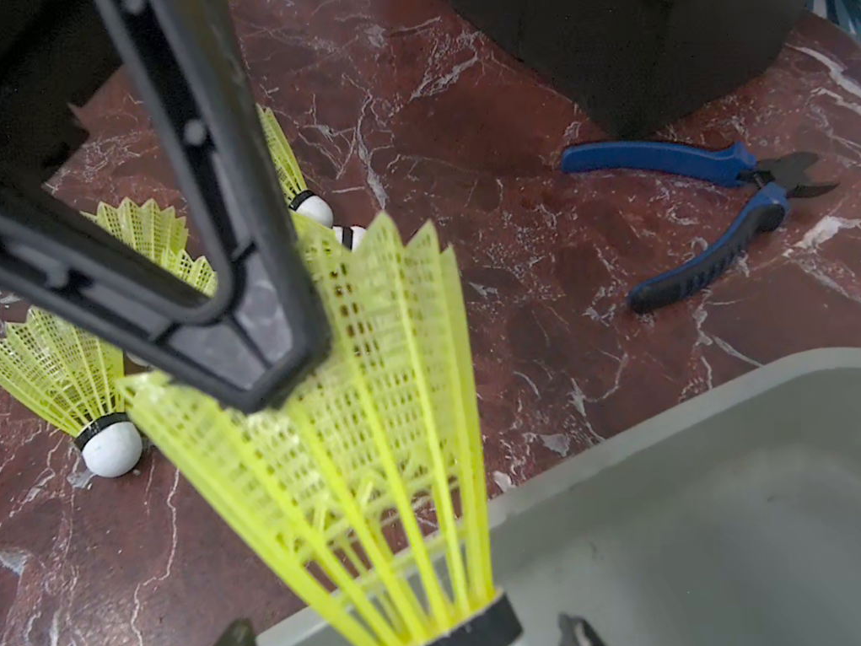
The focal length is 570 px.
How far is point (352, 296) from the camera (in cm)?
8.4
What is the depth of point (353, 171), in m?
0.39
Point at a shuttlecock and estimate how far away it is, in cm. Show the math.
Position in the image: (54, 363)
Opposite edges: (13, 323), (142, 445)
Apparent size = sqrt((142 - 13)^2 + (445 - 323)^2) = 178 px
Real size: about 8.0 cm
Distance from the camera = focal length * real size / apparent size = 570 * 8.0 / 178 = 25.6 cm
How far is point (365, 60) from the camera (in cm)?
45.7
